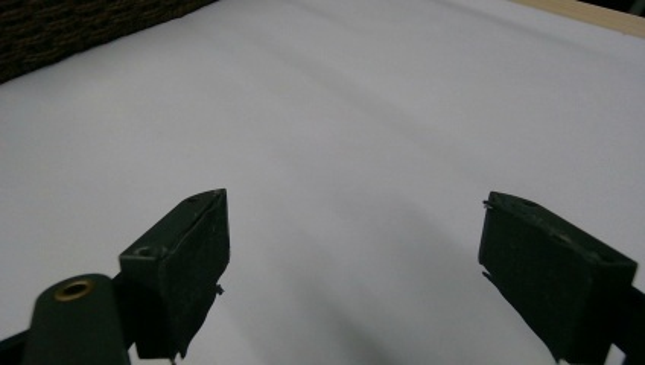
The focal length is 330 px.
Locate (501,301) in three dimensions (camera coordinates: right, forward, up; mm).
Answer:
(86, 157, -57)

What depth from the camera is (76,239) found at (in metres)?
0.192

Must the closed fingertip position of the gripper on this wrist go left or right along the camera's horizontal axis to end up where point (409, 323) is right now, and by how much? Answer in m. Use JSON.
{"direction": "right", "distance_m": 0.032}

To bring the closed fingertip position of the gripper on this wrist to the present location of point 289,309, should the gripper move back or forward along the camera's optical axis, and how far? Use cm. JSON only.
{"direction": "forward", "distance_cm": 4.8}

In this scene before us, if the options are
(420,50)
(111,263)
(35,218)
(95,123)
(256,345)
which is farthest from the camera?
(420,50)

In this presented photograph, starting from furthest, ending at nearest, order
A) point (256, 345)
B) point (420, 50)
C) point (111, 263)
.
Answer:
point (420, 50) → point (111, 263) → point (256, 345)

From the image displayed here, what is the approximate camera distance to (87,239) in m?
0.192

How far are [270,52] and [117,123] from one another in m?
0.141

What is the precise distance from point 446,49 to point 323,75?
11.2cm

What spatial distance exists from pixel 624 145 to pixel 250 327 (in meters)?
0.254

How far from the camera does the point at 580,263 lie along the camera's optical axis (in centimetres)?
6.5

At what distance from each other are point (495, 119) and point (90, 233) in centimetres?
27.3

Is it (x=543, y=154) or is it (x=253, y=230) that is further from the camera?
(x=543, y=154)

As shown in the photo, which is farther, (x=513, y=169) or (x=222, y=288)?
(x=513, y=169)

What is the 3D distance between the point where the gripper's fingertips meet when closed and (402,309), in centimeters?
7.5

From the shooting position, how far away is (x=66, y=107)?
27.0 centimetres

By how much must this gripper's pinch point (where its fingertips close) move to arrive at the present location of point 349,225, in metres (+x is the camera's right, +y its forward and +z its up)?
(0.007, 0.074, -0.016)

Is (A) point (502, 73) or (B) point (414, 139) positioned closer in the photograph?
(B) point (414, 139)

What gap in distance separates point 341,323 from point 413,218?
7.1 centimetres

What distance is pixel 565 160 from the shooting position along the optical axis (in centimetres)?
20.7

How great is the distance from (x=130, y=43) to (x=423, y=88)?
287 mm

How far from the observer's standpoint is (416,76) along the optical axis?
26.6cm

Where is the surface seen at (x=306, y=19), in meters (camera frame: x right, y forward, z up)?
(-0.015, 0.335, 0.168)

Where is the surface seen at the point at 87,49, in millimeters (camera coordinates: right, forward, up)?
(-230, 322, 132)

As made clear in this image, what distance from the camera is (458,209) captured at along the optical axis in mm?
189

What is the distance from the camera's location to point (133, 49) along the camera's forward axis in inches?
12.59

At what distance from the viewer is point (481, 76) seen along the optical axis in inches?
10.32
